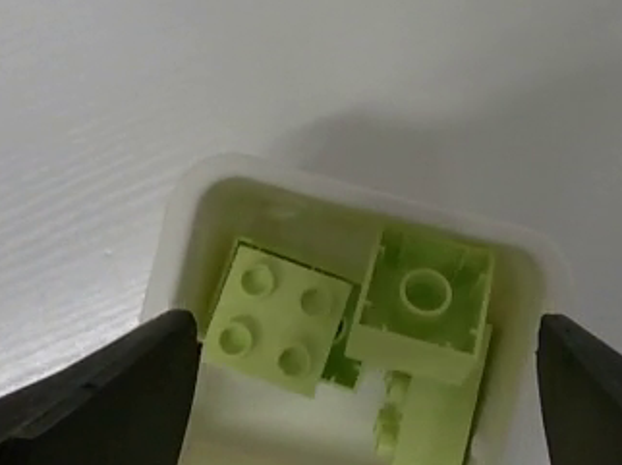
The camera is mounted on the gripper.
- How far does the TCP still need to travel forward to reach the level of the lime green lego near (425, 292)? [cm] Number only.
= 2.8
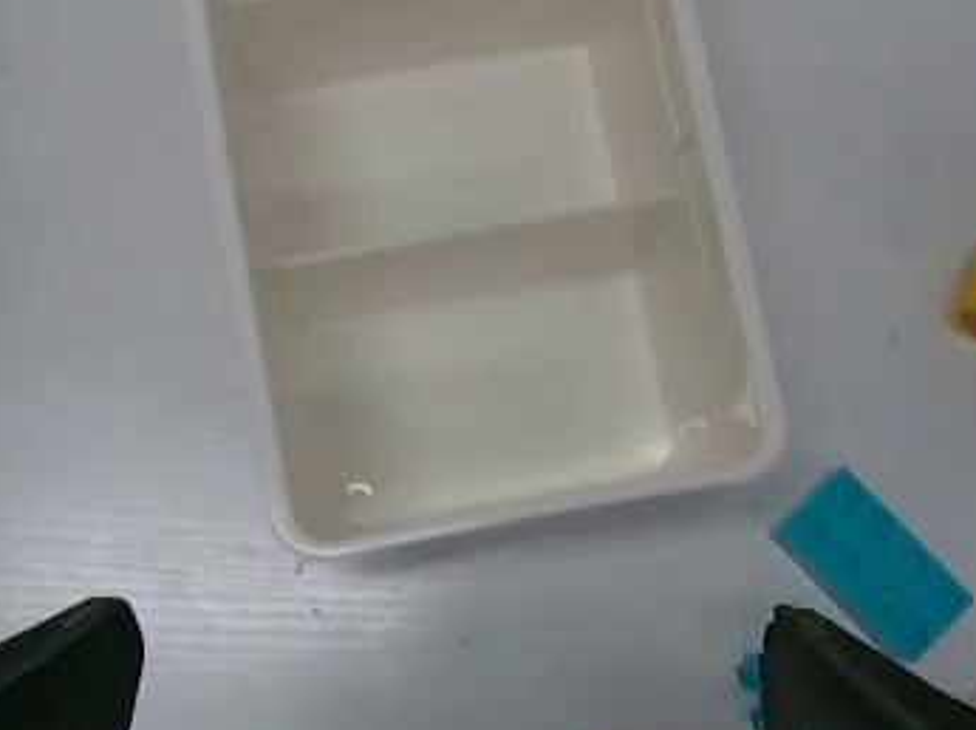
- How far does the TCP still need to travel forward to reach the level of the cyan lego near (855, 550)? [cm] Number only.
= 14.5
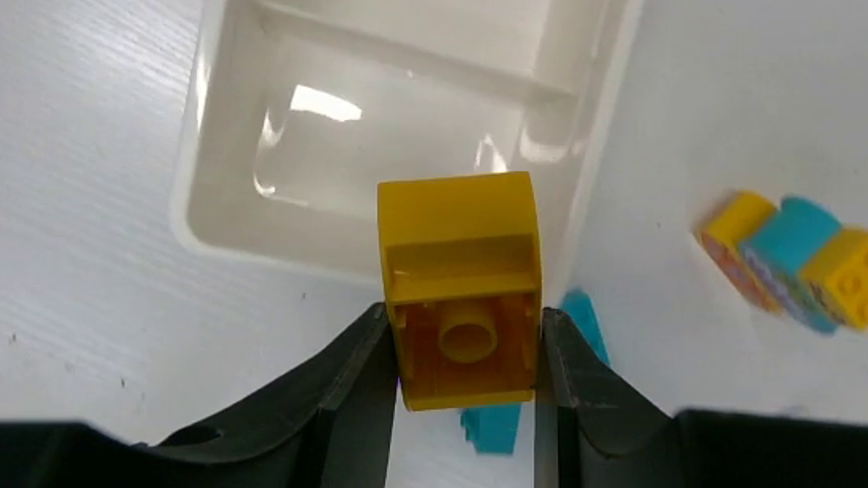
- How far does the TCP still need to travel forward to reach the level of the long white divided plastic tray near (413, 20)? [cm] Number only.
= 19.4
